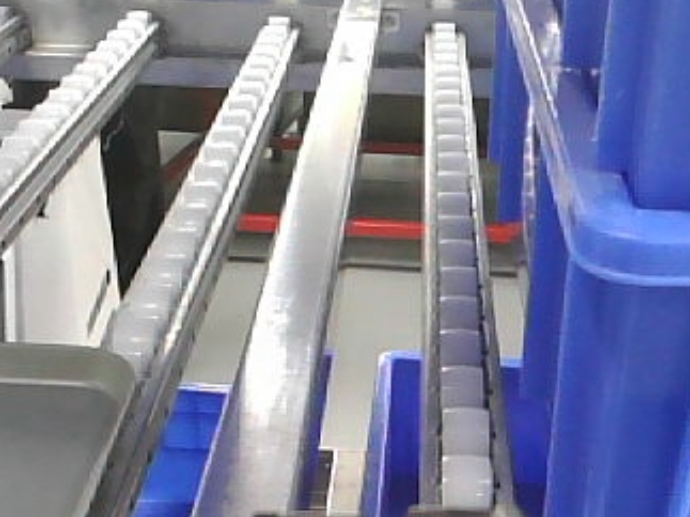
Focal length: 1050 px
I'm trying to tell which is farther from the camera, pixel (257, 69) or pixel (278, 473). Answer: Pixel (257, 69).
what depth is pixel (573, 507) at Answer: Approximately 377 mm.
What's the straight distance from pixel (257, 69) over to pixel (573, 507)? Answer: Approximately 760 mm.
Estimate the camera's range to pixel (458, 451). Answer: Approximately 472 mm.
